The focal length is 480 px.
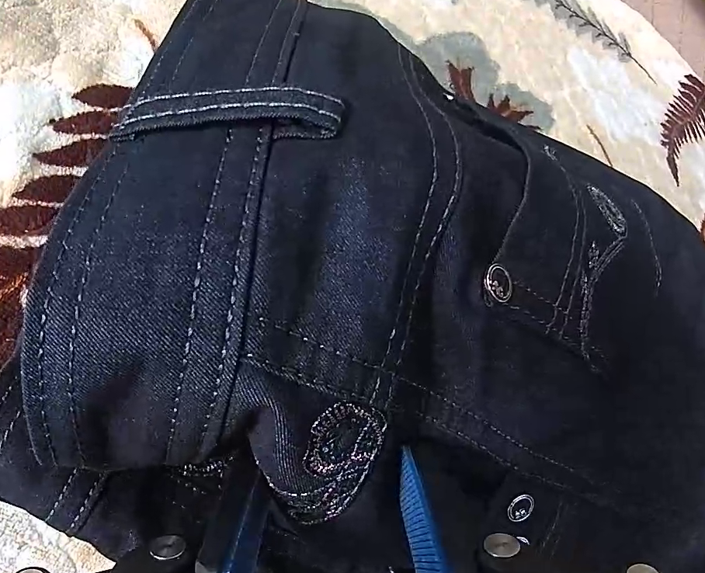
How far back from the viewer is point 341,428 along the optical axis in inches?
4.18

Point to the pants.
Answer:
[367,268]

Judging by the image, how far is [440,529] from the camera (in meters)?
0.08

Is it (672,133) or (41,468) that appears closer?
(41,468)

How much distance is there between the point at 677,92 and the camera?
39.6cm

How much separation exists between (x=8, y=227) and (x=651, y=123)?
1.445 feet

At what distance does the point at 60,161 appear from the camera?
5.51 inches

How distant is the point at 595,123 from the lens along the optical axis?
0.29 metres

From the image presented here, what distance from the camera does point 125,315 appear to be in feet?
0.30

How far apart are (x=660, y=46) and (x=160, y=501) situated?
56.2cm

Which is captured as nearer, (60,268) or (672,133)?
(60,268)

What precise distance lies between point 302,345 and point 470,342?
4.7cm

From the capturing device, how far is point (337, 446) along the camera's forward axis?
106 millimetres

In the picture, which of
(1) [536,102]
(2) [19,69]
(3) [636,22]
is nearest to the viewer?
(2) [19,69]

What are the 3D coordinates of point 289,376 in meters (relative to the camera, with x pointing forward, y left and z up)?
(0.102, 0.014, -0.019)

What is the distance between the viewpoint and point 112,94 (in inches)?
6.03

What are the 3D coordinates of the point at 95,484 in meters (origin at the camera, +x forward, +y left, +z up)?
(0.103, 0.066, -0.050)

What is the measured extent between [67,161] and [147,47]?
61 millimetres
